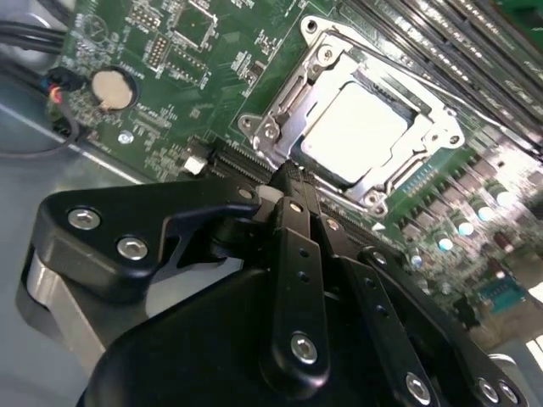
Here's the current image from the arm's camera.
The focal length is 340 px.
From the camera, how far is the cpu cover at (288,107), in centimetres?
Roughly 16.7 centimetres.
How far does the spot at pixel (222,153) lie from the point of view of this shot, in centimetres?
Roughly 18.5 centimetres.
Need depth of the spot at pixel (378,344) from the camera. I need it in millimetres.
Roughly 71 millimetres.
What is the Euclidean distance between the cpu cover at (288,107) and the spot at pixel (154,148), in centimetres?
Roughly 8.0 centimetres.
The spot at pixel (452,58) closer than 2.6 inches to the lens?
No.
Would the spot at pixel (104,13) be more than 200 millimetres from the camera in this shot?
No.
